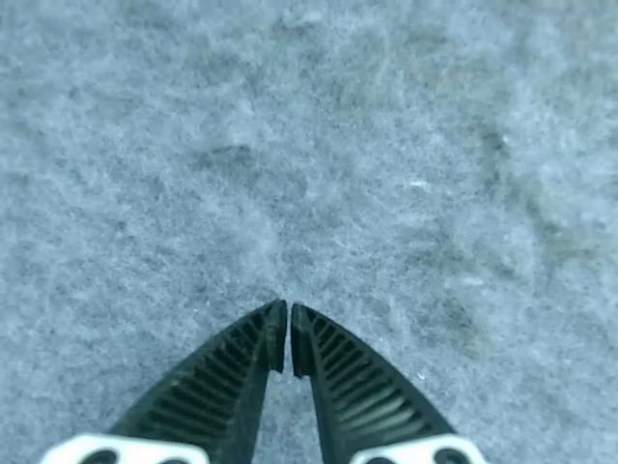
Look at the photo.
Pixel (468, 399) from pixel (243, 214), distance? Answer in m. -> Roughly 0.087m.
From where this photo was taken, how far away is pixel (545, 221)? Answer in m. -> Close to 0.133m.
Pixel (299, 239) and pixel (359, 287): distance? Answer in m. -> Best guess: 0.024m.
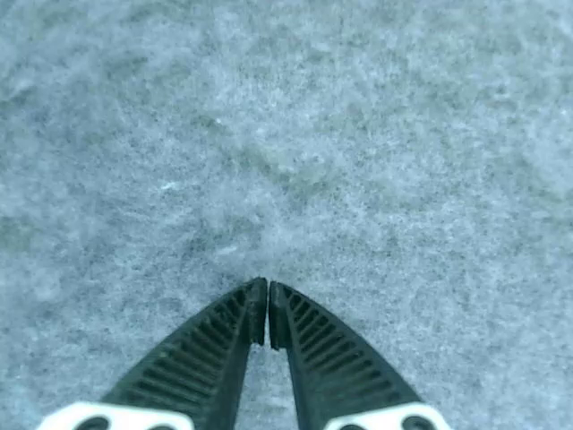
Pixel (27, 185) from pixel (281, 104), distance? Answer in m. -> Roughly 0.094m.
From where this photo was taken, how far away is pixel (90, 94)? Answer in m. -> Close to 0.146m.
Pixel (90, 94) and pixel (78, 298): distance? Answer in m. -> Best guess: 0.072m.
